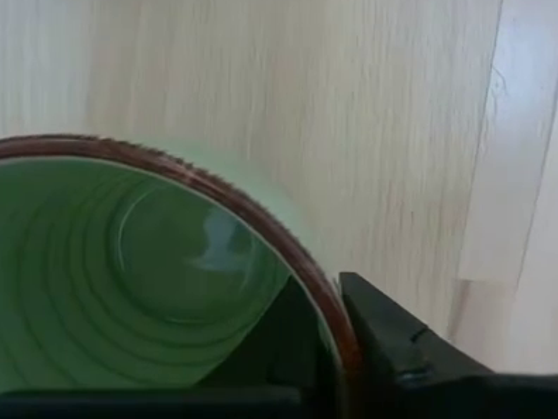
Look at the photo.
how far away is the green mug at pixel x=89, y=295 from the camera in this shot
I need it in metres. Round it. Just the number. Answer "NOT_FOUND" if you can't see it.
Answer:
0.14
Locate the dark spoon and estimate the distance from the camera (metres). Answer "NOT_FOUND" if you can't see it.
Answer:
NOT_FOUND
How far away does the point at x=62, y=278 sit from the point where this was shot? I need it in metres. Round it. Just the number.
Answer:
0.13
